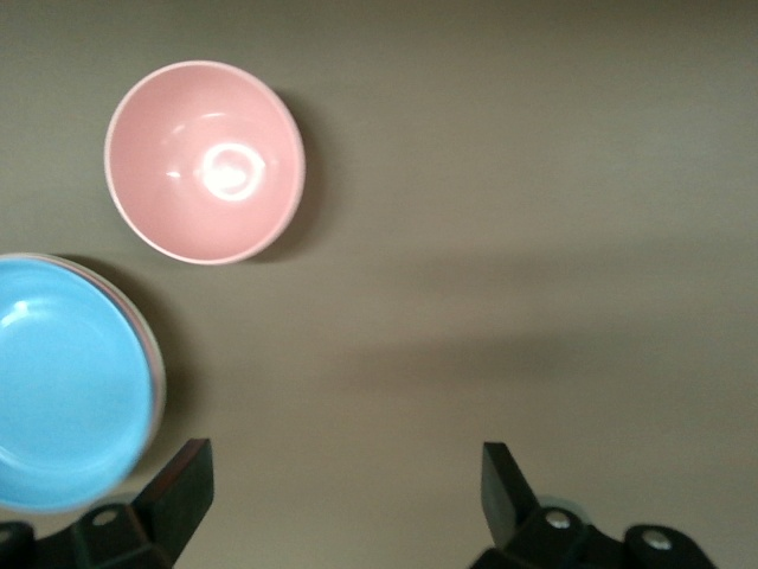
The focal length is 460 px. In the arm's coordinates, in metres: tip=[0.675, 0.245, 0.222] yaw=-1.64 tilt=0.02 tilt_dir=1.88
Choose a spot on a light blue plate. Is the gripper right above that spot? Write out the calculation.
Light blue plate: pixel (75, 366)
Spot straight below the gripper: (372, 324)
Offset right in the picture: about -0.248 m
Offset up in the picture: about -0.030 m
Picture right, in the arm's axes = (cos(yaw), sin(yaw)) = (cos(-1.64), sin(-1.64)) = (-0.069, -0.998)
Picture up, in the arm's axes = (-sin(yaw), cos(yaw)) = (0.998, -0.069)
Move = offset right * picture right + offset up * picture up = -0.248 * (-0.069, -0.998) + (-0.030) * (0.998, -0.069) = (-0.013, 0.250) m
Target = tip + move = (0.675, 0.245) + (-0.013, 0.250) = (0.662, 0.495) m
Length of the move = sqrt((-0.013)^2 + 0.250^2) = 0.250 m
Lined up (within 0.02 m)? 0.250 >= 0.02, so no
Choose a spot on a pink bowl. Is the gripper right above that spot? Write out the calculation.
Pink bowl: pixel (206, 157)
Spot straight below the gripper: (372, 324)
Offset right in the picture: about -0.127 m
Offset up in the picture: about 0.137 m
Picture right, in the arm's axes = (cos(yaw), sin(yaw)) = (cos(-1.64), sin(-1.64)) = (-0.069, -0.998)
Picture up, in the arm's axes = (-sin(yaw), cos(yaw)) = (0.998, -0.069)
Move = offset right * picture right + offset up * picture up = -0.127 * (-0.069, -0.998) + 0.137 * (0.998, -0.069) = (0.145, 0.117) m
Target = tip + move = (0.675, 0.245) + (0.145, 0.117) = (0.820, 0.362) m
Length of the move = sqrt(0.145^2 + 0.117^2) = 0.186 m
Lined up (within 0.02 m)? 0.186 >= 0.02, so no
